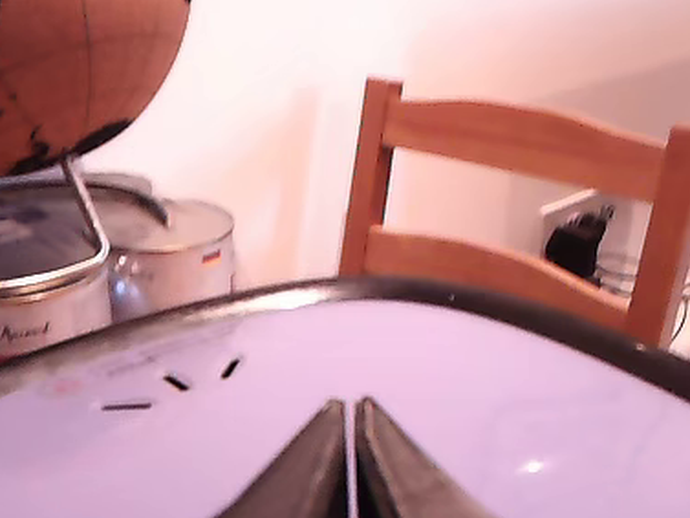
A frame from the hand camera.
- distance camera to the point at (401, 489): 10.0 centimetres.
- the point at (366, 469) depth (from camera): 10.9 centimetres.
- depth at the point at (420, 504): 9.6 centimetres.
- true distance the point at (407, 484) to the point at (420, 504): 0.5 centimetres.
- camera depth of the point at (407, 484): 10.1 centimetres.
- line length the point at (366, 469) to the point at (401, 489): 1.0 centimetres.
